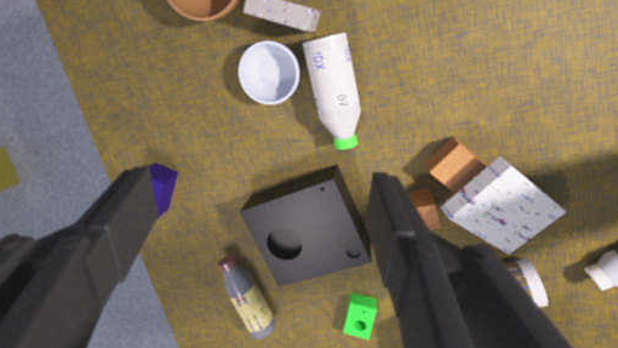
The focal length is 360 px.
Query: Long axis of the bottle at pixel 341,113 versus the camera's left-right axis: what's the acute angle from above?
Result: 77 deg.
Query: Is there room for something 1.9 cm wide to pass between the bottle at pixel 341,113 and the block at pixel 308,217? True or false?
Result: True.
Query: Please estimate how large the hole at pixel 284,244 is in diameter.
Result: 5.3 cm.
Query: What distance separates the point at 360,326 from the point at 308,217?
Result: 23.2 cm.
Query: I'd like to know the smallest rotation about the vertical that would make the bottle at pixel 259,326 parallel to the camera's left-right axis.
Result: 65 deg.
